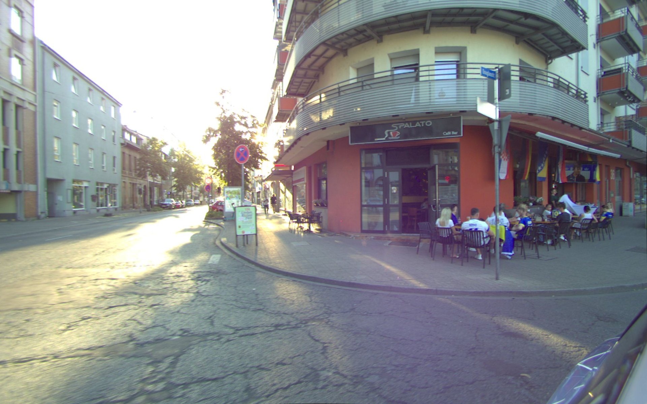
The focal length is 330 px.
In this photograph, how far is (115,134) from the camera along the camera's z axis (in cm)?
4157

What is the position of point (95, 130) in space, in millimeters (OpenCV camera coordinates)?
(-24026, -6974, 36000)

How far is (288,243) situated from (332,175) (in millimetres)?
4193

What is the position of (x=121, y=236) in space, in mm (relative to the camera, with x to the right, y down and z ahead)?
(-8058, 1497, 13615)

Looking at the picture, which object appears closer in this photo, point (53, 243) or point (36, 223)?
point (53, 243)

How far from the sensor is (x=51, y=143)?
2739 cm

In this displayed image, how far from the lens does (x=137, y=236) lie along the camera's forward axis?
13.6 metres

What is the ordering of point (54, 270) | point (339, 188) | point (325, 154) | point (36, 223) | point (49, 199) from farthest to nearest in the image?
point (49, 199)
point (36, 223)
point (325, 154)
point (339, 188)
point (54, 270)

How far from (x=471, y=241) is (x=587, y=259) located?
10.3 feet

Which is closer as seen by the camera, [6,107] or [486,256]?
[486,256]

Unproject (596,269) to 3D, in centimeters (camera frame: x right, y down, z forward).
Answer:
(572, 141, 689)

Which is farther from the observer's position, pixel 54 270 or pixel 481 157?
pixel 481 157

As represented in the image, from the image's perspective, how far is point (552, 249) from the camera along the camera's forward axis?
9.51 m

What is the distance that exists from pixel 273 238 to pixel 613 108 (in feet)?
69.5

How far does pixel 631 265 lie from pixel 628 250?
3066mm

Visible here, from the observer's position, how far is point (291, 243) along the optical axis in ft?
35.5

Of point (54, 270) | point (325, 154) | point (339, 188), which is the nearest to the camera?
point (54, 270)

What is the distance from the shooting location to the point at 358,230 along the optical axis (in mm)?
12345

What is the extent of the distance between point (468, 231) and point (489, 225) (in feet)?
2.12

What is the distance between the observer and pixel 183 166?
233ft

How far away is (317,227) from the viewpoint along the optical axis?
15.8 metres

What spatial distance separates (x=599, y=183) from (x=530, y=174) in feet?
25.4

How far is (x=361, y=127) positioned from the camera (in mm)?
10876
